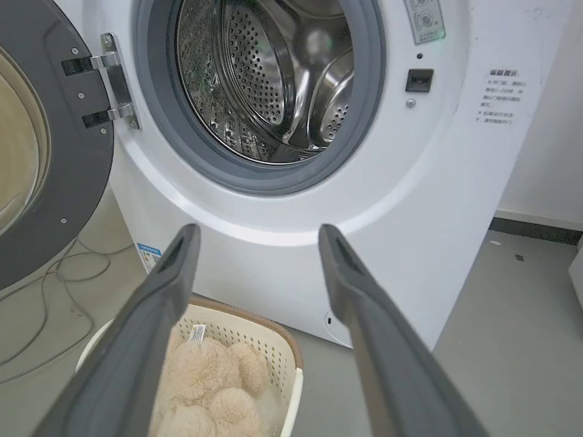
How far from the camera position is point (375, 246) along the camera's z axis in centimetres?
41.1

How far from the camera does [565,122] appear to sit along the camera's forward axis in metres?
0.690

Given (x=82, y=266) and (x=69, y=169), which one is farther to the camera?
(x=82, y=266)

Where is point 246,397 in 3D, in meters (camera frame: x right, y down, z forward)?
(-0.059, 0.239, 0.392)

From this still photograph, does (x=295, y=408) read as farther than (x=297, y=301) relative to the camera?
No

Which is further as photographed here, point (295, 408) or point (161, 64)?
point (161, 64)

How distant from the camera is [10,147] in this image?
346 mm

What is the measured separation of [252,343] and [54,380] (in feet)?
1.348

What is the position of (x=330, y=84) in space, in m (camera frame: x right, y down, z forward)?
(0.086, -0.304, 0.685)

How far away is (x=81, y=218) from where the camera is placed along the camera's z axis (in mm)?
452

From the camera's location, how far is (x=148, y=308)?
0.072 m

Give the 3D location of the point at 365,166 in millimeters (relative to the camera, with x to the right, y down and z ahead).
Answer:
(88, -63, 375)

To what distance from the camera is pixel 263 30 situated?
662 millimetres

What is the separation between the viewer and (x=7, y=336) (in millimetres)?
590

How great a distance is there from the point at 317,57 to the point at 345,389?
67.2cm

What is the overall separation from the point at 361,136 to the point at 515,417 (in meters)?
0.515

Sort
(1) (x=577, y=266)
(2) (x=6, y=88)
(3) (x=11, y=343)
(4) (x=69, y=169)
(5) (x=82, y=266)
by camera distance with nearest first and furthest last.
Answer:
(2) (x=6, y=88) < (4) (x=69, y=169) < (3) (x=11, y=343) < (1) (x=577, y=266) < (5) (x=82, y=266)

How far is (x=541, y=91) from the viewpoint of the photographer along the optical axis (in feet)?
0.873

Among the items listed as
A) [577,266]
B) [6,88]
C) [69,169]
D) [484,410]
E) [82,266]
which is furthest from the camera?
[82,266]

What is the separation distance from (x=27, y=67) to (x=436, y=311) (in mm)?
629

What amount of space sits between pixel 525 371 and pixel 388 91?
0.563m

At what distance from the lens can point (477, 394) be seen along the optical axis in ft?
1.738

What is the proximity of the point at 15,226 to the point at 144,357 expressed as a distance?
0.494 meters
